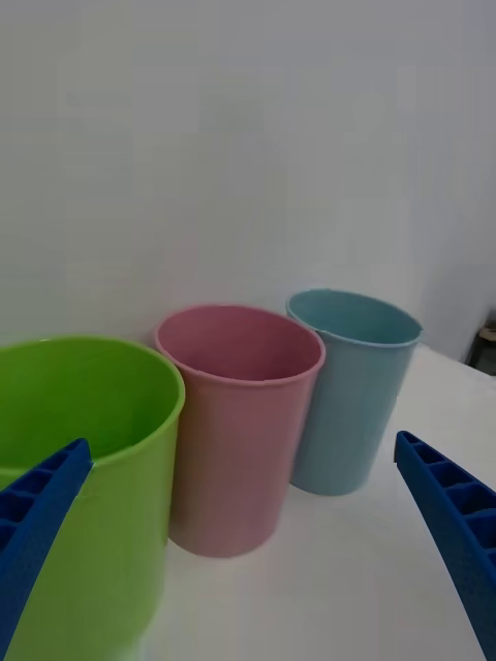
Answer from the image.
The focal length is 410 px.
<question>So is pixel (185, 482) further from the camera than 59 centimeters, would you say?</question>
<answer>nope</answer>
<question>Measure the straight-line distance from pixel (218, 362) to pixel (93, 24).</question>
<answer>32.8 centimeters</answer>
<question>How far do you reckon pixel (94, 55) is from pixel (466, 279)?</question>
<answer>105.7 centimeters</answer>
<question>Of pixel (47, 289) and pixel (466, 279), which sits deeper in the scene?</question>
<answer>pixel (466, 279)</answer>
